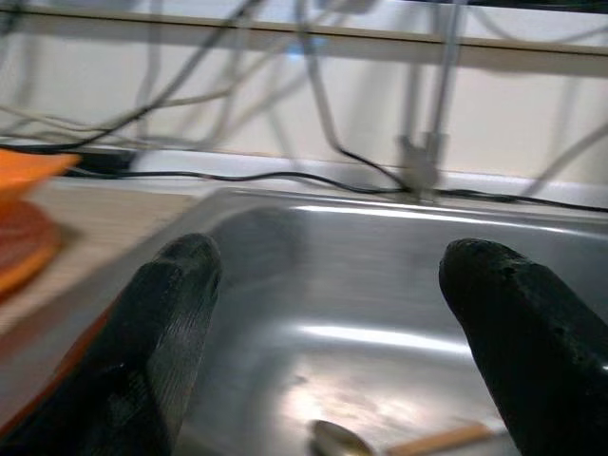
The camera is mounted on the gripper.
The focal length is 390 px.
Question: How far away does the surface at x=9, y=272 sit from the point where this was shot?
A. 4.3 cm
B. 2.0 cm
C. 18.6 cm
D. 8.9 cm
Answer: C.

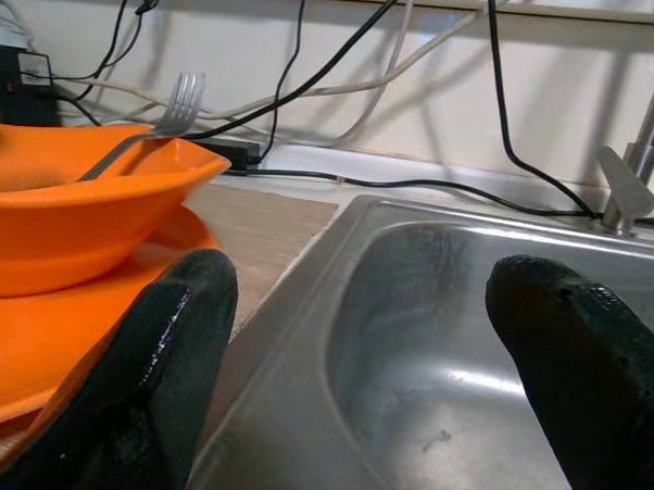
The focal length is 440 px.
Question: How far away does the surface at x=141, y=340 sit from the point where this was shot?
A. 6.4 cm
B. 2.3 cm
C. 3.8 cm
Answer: A.

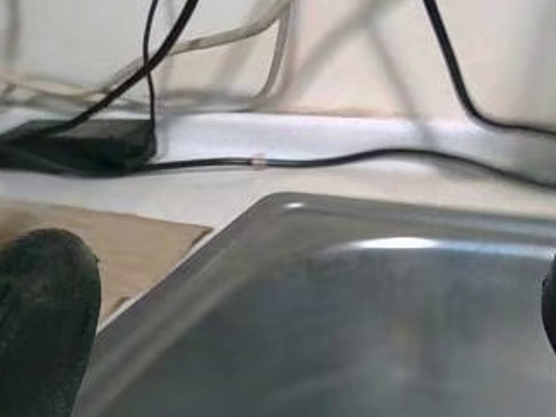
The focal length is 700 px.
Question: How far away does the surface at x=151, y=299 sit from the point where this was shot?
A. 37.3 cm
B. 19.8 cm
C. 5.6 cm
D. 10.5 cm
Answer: A.

